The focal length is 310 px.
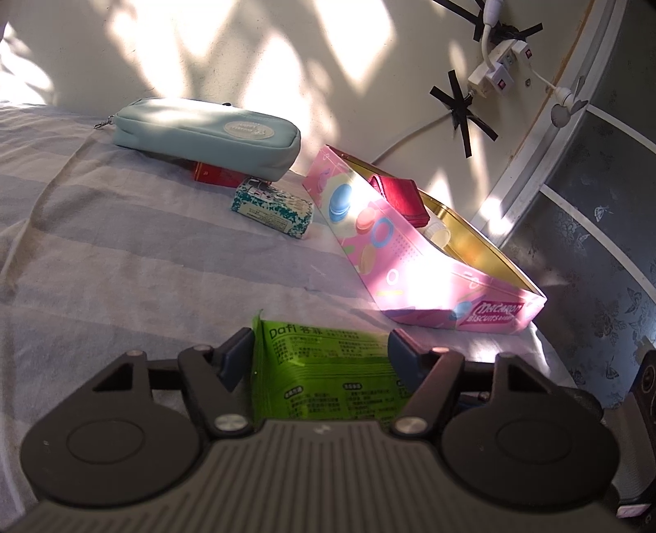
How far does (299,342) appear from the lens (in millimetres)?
143

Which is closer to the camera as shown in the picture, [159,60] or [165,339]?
[165,339]

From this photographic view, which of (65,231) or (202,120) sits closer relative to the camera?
(65,231)

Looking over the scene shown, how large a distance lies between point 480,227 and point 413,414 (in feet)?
2.554

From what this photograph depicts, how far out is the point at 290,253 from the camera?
10.31 inches

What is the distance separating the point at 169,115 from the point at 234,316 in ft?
0.803

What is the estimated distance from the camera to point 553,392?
6.5 centimetres

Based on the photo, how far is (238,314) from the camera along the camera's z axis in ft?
0.583

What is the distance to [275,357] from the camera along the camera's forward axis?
13.7 cm

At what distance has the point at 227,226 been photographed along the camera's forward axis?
24.9 cm

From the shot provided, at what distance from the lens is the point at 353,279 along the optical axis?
11.01 inches

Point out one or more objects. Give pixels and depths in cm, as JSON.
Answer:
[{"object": "striped bed", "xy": [123, 254], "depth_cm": 16.3}, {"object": "pink biscuit tin", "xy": [410, 263], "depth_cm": 23.9}, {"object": "mint pencil case", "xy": [205, 135], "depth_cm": 27.3}, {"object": "blue-patterned tissue pack", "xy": [273, 207], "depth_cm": 27.4}, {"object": "red box", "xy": [215, 174], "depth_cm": 29.9}]

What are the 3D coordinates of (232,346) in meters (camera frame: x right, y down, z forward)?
(-0.035, 0.033, 0.117)

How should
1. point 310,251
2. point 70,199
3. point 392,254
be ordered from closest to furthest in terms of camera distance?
point 70,199, point 392,254, point 310,251

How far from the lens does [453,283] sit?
24.1cm

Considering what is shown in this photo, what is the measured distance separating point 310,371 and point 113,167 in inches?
10.07

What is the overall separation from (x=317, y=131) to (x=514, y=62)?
0.487m

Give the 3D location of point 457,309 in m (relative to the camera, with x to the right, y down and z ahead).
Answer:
(0.130, 0.043, 0.268)
